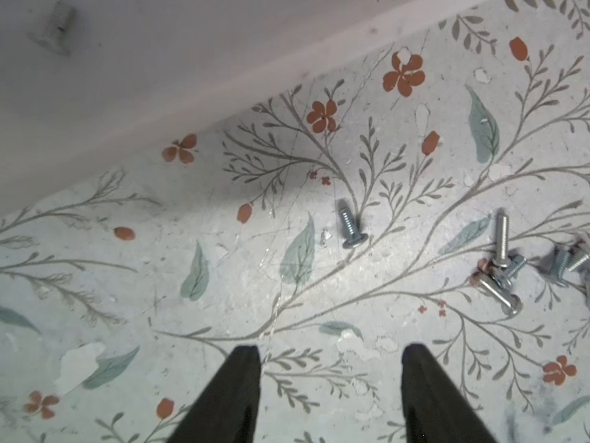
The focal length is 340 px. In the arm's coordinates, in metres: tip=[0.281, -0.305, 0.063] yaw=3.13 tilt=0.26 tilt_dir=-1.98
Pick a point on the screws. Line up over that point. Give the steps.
Screws: at (351, 228)
Spot straight below the gripper: (326, 260)
Gap right in the picture ~ 0.012 m
Gap up in the picture ~ 0.014 m
Picture right, in the arm's axes = (cos(yaw), sin(yaw)) = (cos(3.13), sin(3.13)) = (-1.000, 0.012)
Picture up, in the arm's axes = (-sin(yaw), cos(yaw)) = (-0.012, -1.000)
Move = gap right * picture right + gap up * picture up = 0.012 * (-1.000, 0.012) + 0.014 * (-0.012, -1.000) = (-0.012, -0.014) m
Goal = tip + move = (0.281, -0.305) + (-0.012, -0.014) = (0.269, -0.319) m
Distance to move = sqrt((-0.012)**2 + (-0.014)**2) = 0.018 m
Lined up before the move (within 0.02 m)? 0.018 < 0.02, so yes
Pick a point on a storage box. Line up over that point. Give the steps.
Storage box: at (242, 1)
Spot straight below the gripper: (326, 260)
Gap right in the picture ~ -0.029 m
Gap up in the picture ~ 0.100 m
Picture right, in the arm's axes = (cos(yaw), sin(yaw)) = (cos(3.13), sin(3.13)) = (-1.000, 0.012)
Picture up, in the arm's axes = (-sin(yaw), cos(yaw)) = (-0.012, -1.000)
Move = gap right * picture right + gap up * picture up = -0.029 * (-1.000, 0.012) + 0.100 * (-0.012, -1.000) = (0.028, -0.100) m
Goal = tip + move = (0.281, -0.305) + (0.028, -0.100) = (0.309, -0.405) m
Distance to move = sqrt(0.028**2 + (-0.100)**2) = 0.104 m
Lined up before the move (within 0.02 m)? 0.104 >= 0.02, so no
